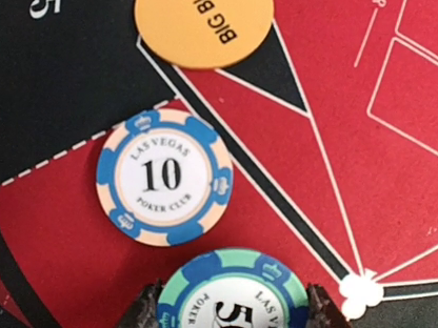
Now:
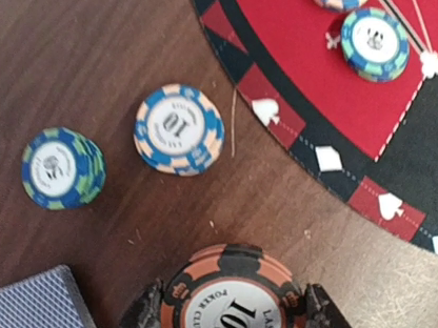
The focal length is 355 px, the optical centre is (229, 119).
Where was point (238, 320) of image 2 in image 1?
moved
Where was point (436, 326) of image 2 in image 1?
out of view
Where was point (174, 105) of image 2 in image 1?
out of view
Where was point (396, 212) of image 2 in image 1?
out of view
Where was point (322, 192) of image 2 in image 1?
out of view
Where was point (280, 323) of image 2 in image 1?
moved
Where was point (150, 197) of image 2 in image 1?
out of view
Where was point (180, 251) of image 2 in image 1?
out of view
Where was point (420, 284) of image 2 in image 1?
out of view
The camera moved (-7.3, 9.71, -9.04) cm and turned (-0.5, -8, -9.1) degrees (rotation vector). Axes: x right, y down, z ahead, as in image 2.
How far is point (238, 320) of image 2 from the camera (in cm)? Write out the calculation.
In image 1: it moved, so can't triangulate
Depth by eye: about 8.5 cm
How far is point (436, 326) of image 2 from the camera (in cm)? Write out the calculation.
In image 1: out of view, so can't triangulate
Depth by eye: about 15.4 cm
